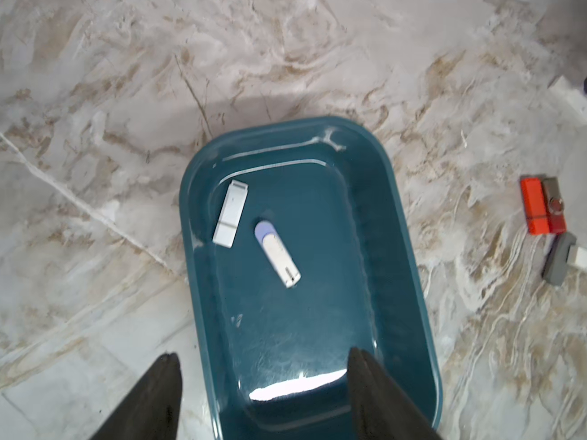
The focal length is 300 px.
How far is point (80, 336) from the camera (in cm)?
25.4
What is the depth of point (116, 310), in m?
0.26
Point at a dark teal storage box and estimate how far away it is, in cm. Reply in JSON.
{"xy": [305, 326], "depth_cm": 27.3}
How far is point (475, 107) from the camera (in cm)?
32.6
